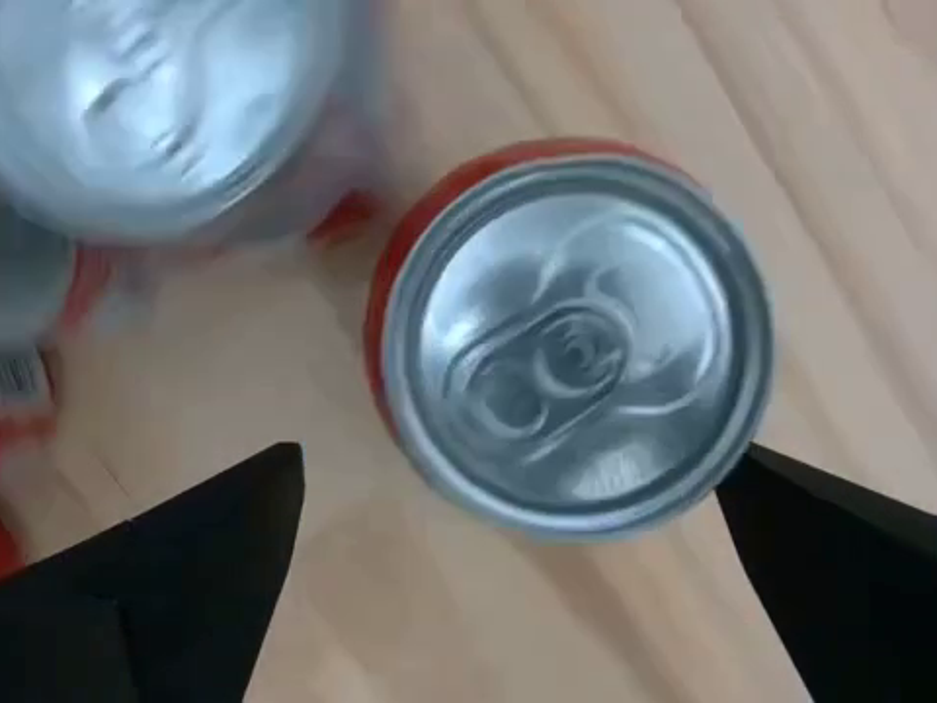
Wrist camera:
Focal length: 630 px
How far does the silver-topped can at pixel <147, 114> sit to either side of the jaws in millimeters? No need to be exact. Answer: Probably 54 millimeters left.
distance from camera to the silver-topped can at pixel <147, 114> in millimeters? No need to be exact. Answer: About 88 millimeters from the camera.
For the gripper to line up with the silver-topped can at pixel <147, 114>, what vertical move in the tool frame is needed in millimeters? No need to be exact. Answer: Target offset 56 millimeters up.
